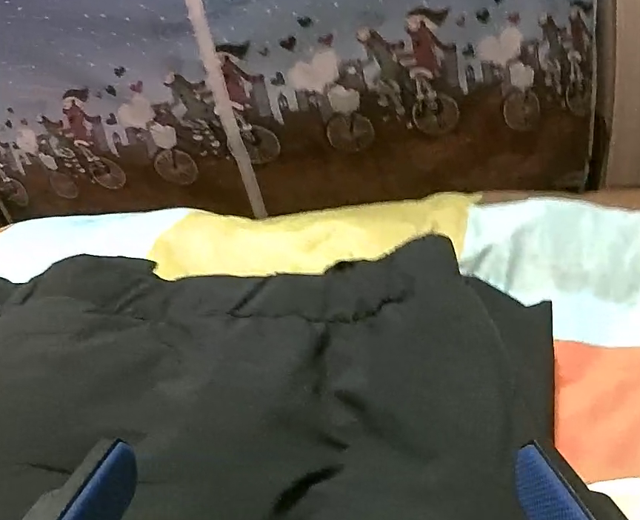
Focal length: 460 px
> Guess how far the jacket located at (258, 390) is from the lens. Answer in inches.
8.1 inches
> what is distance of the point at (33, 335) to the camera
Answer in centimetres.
22.0 centimetres
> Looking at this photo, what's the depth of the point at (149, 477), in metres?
0.169 metres
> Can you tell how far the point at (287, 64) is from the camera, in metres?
0.799 metres
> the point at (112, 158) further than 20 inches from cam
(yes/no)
yes
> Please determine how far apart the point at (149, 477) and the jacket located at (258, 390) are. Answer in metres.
0.066 metres
